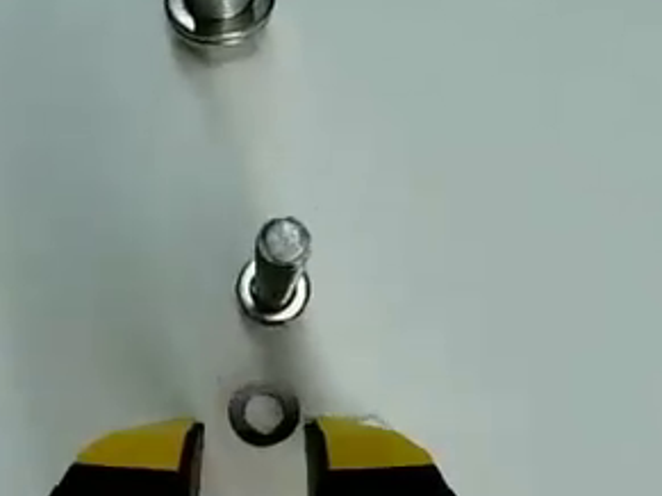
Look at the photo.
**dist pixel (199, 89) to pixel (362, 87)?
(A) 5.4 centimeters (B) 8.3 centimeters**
A

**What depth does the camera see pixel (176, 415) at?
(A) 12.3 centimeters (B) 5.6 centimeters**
A

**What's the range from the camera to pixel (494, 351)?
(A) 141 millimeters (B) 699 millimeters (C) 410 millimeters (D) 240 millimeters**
A

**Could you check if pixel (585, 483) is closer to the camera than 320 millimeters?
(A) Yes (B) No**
A

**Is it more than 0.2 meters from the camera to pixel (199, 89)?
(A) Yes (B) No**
B

